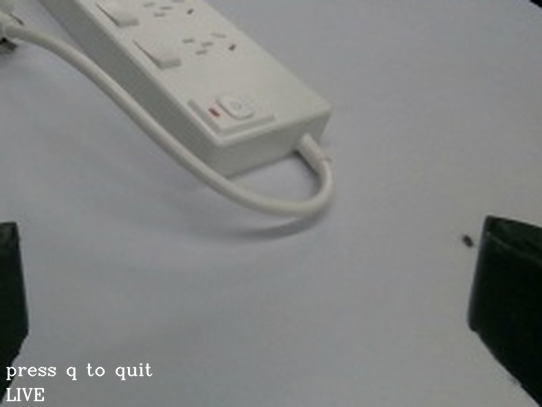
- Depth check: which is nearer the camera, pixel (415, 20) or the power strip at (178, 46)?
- The power strip at (178, 46), I think.
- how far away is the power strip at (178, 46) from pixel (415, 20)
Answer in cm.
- The distance is about 29.1 cm.
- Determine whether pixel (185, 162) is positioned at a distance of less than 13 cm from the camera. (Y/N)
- N
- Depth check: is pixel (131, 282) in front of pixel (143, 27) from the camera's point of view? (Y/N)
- Y
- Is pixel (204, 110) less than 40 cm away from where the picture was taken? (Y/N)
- Y
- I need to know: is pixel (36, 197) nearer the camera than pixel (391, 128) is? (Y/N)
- Y
